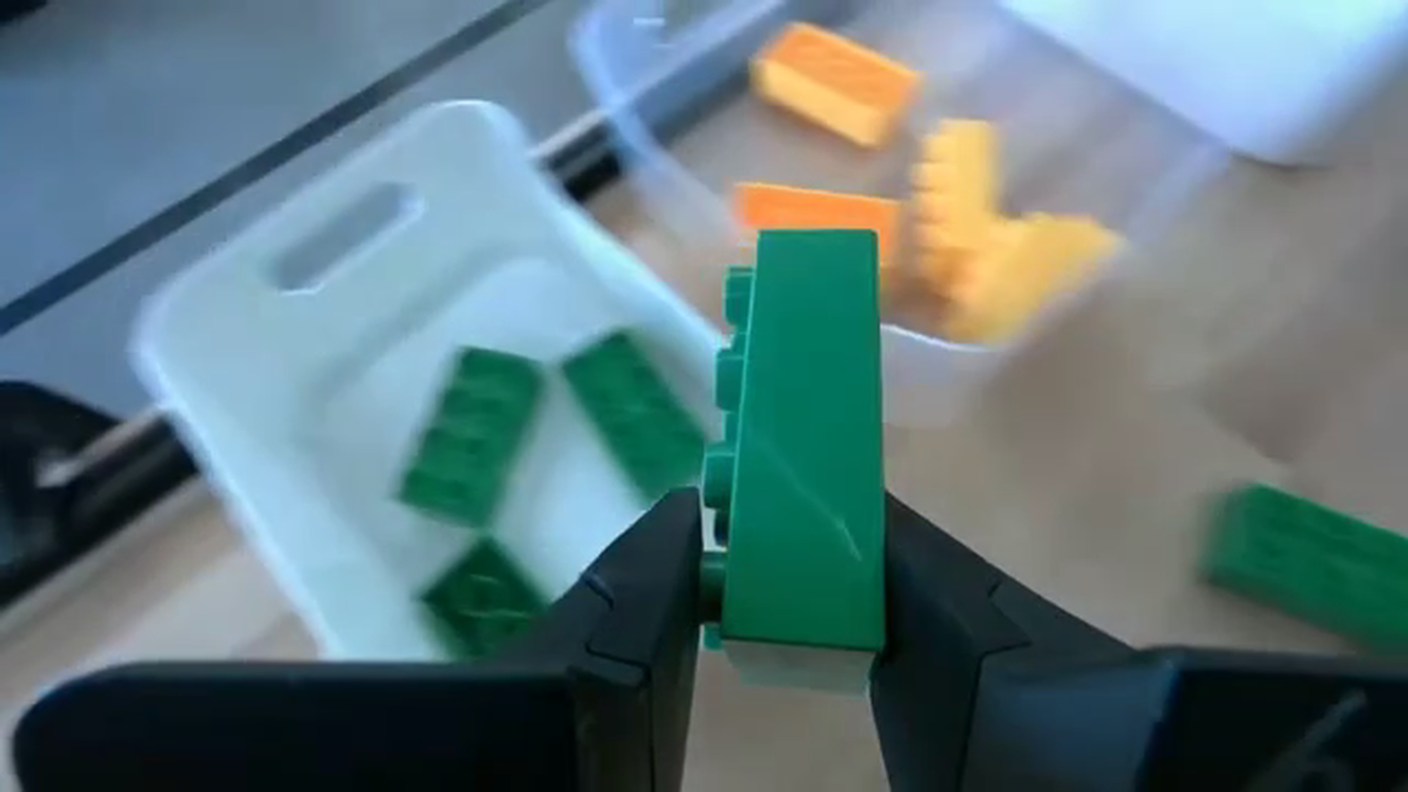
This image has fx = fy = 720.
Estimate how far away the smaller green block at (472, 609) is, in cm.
25.0
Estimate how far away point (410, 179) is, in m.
0.259
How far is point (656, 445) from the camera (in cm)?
25.3
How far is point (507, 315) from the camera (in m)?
0.305
